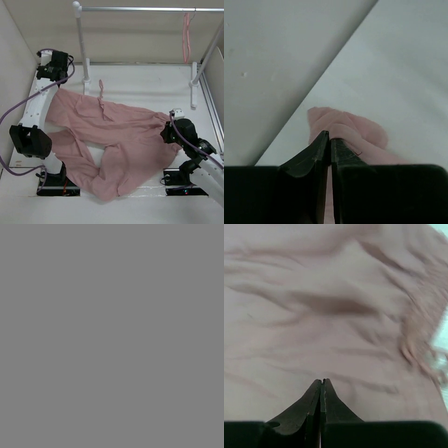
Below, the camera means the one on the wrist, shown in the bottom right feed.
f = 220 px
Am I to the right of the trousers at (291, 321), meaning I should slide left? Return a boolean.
true

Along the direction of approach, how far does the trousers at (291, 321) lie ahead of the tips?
95 millimeters

